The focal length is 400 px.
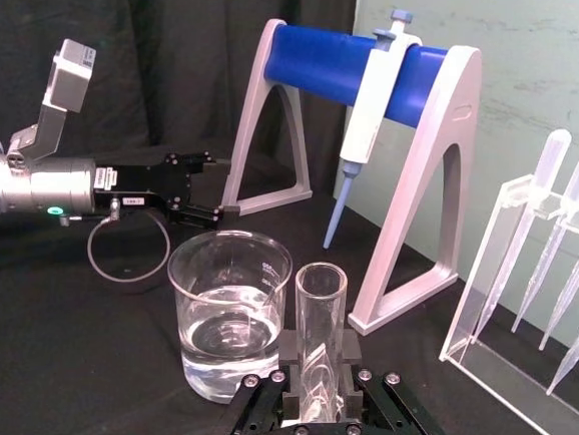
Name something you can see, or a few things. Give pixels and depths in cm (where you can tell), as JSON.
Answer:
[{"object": "beaker", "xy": [230, 315]}, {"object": "test tube", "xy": [318, 319], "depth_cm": 13.0}]

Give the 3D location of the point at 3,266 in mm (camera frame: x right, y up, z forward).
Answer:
(-338, -58, 461)

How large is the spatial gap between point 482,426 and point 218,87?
2.548 feet

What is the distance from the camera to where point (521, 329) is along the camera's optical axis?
42.8 centimetres

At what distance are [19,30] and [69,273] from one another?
464 millimetres

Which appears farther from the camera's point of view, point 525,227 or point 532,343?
point 532,343

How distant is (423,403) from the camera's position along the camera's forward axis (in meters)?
0.346

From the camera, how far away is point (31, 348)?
36.6cm

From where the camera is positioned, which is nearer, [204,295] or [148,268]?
[204,295]

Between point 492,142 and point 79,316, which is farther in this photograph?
point 492,142

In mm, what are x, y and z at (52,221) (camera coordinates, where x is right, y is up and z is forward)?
(-333, -5, 549)

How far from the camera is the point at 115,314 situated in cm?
40.8

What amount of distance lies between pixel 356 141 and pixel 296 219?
26.1 cm

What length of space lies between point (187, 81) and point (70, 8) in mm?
239

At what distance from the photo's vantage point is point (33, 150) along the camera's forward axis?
0.346 metres

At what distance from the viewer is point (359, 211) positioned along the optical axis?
1094 mm

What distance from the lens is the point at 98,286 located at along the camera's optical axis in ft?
1.448

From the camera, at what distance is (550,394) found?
352mm
